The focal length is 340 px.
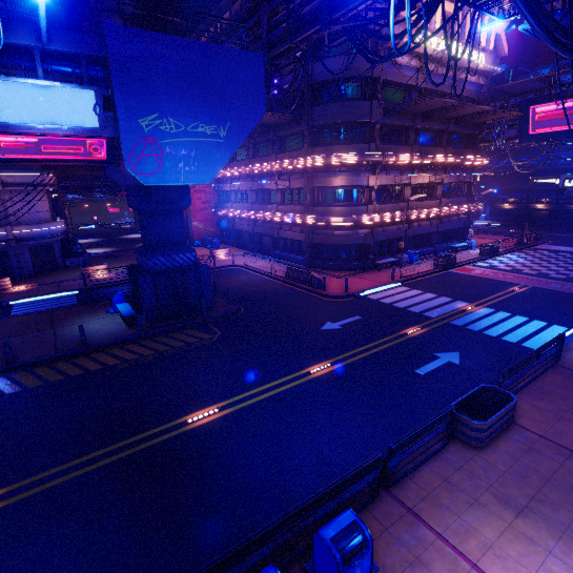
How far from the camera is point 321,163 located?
26.8 meters

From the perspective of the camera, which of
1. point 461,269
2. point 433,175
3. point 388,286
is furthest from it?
point 433,175

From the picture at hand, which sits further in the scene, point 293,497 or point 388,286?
point 388,286

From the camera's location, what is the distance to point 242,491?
8361 millimetres

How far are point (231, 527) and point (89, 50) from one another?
1673cm

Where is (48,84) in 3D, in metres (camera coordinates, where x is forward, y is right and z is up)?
(11.95, -8.70, 7.39)

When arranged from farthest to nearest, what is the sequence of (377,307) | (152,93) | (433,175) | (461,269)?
(433,175) > (461,269) > (377,307) > (152,93)

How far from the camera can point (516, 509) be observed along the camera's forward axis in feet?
25.3

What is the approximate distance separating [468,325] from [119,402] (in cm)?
1680

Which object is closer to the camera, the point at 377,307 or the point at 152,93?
the point at 152,93

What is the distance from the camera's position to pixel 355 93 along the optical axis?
1019 inches

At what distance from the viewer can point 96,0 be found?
35.4 m

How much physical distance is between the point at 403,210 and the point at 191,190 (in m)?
26.4

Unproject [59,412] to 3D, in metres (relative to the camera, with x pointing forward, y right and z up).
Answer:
(11.40, -7.91, -4.39)

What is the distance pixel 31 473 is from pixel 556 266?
37.0 m

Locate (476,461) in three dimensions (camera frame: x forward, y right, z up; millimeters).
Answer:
(9023, 4960, -4565)

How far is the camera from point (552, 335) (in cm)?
1660

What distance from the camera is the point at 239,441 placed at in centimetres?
1004

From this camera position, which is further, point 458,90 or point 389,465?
point 458,90

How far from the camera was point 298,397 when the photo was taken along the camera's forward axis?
12072 millimetres

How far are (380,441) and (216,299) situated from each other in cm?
1504

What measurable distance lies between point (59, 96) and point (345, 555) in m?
16.5

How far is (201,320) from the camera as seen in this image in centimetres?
1890
